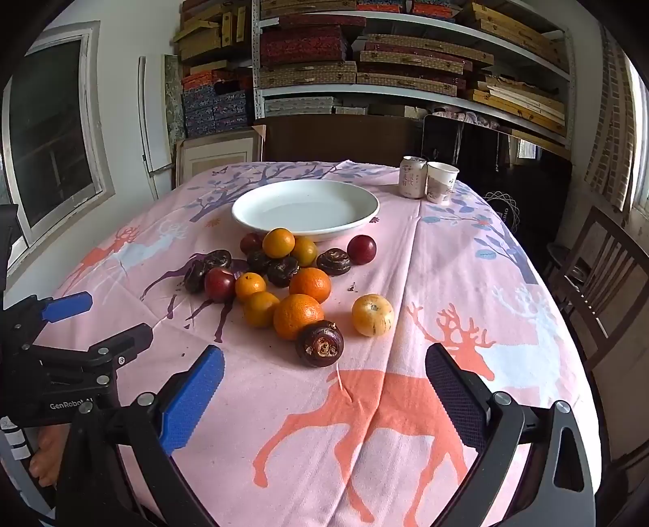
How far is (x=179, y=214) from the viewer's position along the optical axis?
1.572 ft

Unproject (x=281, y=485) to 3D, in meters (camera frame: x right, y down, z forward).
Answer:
(-0.031, 0.144, 0.126)

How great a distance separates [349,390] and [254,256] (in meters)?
0.210

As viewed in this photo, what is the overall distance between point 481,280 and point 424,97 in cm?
119.4

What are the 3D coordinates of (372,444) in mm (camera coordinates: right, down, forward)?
(35, 125, 153)

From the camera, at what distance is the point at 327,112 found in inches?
46.00

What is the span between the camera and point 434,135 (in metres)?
0.998

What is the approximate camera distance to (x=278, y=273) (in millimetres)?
295

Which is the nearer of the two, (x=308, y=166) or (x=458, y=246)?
(x=458, y=246)

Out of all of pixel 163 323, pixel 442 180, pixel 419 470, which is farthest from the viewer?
pixel 442 180

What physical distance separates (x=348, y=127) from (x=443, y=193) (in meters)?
0.908

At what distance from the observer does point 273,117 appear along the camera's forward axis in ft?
3.897

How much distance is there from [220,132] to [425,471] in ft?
5.533

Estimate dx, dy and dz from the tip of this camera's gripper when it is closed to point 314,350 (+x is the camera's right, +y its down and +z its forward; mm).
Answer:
(-10, 25, 73)

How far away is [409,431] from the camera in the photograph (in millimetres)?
159

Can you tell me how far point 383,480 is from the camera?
0.421ft

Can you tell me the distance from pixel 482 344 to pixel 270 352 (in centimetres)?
21.9

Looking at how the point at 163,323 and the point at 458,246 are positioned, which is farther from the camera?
the point at 458,246

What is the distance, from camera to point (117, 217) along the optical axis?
3.410 feet

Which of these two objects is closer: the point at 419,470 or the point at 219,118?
the point at 419,470

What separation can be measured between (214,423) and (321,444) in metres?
0.087

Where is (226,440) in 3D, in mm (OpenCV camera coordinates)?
(-77, 126, 151)

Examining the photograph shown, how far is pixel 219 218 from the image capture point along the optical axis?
45.5cm

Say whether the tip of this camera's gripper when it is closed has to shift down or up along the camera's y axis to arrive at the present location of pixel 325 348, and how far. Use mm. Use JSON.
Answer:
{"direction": "down", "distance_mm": 24}

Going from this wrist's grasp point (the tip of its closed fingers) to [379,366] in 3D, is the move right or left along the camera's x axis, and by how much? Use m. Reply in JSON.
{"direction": "right", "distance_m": 0.048}

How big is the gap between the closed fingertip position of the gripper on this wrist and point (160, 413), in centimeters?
9.0

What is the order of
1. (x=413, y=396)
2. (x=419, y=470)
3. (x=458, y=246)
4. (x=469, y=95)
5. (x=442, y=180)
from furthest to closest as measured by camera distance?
(x=469, y=95) → (x=442, y=180) → (x=458, y=246) → (x=413, y=396) → (x=419, y=470)
